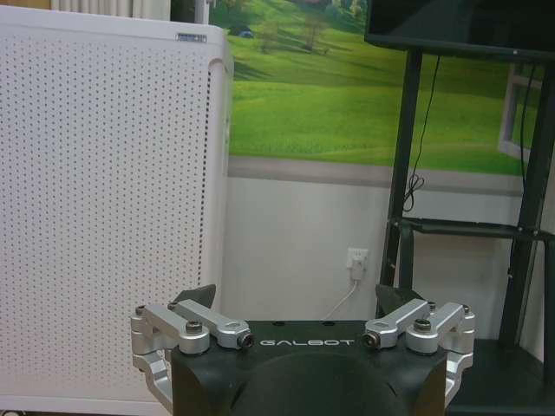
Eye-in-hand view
From where the camera stands, is the point at (207, 48) or the point at (387, 94) closer?
Answer: point at (207, 48)
is the point at (290, 50) further away than 2.4 m from cam
(yes/no)
Answer: no
Depth of the point at (307, 262) minus depth of the point at (198, 88)? I need it in meters.
Answer: 0.60
Along the viewing direction, how far away is the point at (319, 238)? I need it in meters.
Answer: 1.38
Tell me how far into the scene the point at (264, 203) sits, measured from the camera. I need it in meters.
Answer: 1.36
how far away is the point at (319, 238) from the point at (290, 50)
I need it in meters.
Answer: 0.73
Between the point at (198, 88) and the point at (264, 203), what's the distance? I need it in meters.
Answer: 0.63
